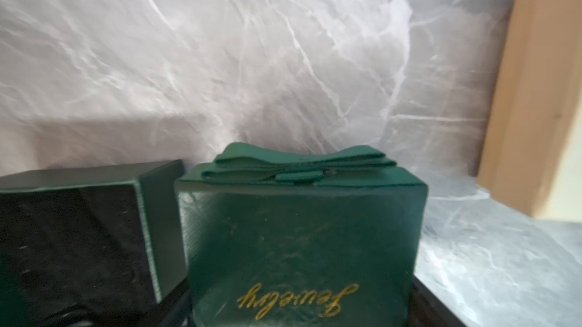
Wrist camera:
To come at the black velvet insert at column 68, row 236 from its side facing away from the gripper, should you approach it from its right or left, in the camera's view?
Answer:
left
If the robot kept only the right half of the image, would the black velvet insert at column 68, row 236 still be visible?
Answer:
no
